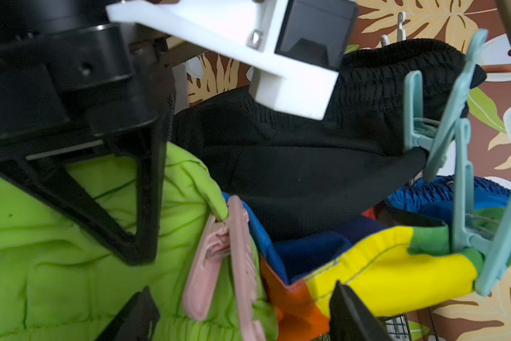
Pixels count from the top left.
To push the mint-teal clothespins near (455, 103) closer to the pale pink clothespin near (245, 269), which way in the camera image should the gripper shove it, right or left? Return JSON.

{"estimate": "left"}

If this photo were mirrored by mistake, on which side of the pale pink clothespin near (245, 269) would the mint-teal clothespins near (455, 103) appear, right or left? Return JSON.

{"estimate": "left"}

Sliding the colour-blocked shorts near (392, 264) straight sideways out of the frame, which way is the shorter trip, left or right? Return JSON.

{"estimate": "right"}

